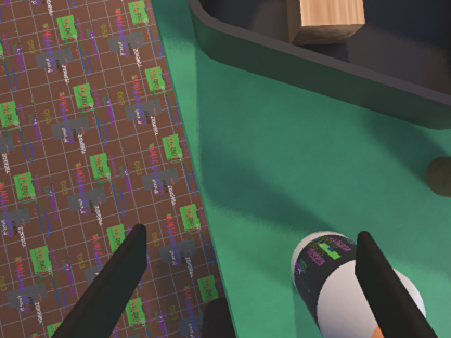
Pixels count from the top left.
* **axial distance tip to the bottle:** 37 mm
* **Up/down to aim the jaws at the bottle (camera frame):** Down
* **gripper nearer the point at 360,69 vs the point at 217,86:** The point at 360,69
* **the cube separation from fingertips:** 183 mm
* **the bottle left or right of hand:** Right
